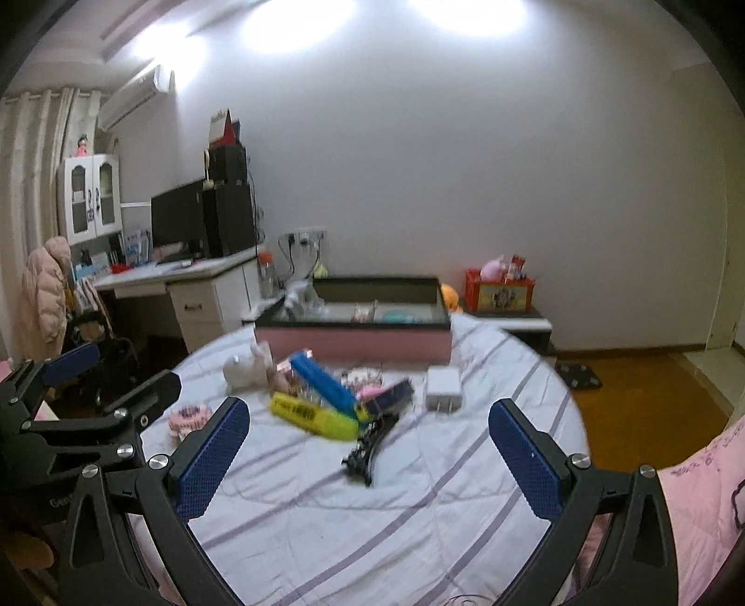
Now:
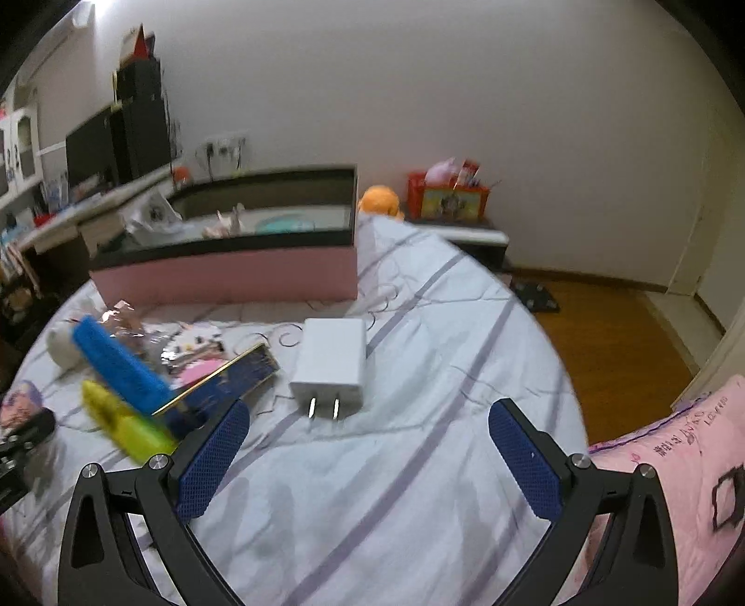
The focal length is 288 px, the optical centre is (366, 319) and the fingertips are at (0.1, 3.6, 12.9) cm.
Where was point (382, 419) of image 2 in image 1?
[471, 413]
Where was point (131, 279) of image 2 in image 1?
[298, 339]
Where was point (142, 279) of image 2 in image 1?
[307, 340]
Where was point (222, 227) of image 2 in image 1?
[362, 314]
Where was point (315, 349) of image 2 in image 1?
[436, 381]
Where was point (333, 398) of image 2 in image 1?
[448, 403]
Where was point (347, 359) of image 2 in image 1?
[454, 384]
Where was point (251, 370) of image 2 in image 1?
[403, 391]
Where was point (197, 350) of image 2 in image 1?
[368, 380]
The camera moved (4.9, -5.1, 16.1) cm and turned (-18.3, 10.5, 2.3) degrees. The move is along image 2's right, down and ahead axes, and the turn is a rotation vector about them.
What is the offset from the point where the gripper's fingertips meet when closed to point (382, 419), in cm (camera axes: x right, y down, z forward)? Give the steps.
Same point in image 1: (471, 413)
Lens distortion: too large to triangulate
Estimated depth ≈ 14.4 cm
Right of the camera ≈ 0.8 cm
Down from the camera ≈ 5.3 cm
Offset = (right, down, depth) - fingertips = (0.8, 5.3, 14.4) - (0.1, 3.6, 12.9) = (0.7, 1.7, 1.5) cm
Between the fingers? no
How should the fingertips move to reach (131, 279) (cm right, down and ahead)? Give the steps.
Same point in image 1: (298, 339)
Lens distortion: too large to triangulate
Estimated depth ≈ 19.6 cm
Right of the camera ≈ -21.6 cm
Down from the camera ≈ -3.6 cm
Offset = (right, down, depth) - fingertips = (-21.6, -3.6, 19.6) - (0.1, 3.6, 12.9) = (-21.7, -7.2, 6.7) cm
Between the fingers? no
